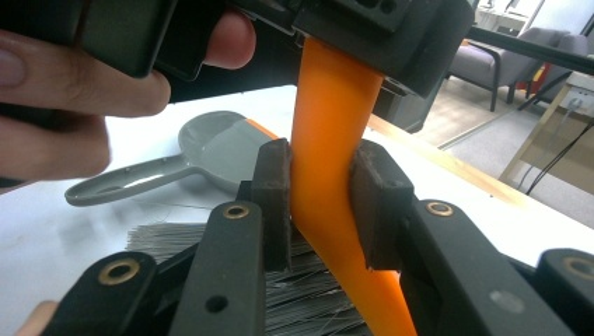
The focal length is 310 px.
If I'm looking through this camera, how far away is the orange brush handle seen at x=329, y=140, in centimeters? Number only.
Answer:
8.6
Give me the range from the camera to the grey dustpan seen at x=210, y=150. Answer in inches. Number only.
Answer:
14.7
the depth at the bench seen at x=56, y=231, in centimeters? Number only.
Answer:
24.4
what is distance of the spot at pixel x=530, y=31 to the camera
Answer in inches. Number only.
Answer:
116.0
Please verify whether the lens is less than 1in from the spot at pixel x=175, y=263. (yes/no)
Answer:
No.
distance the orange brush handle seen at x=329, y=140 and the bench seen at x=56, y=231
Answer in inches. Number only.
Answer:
10.4
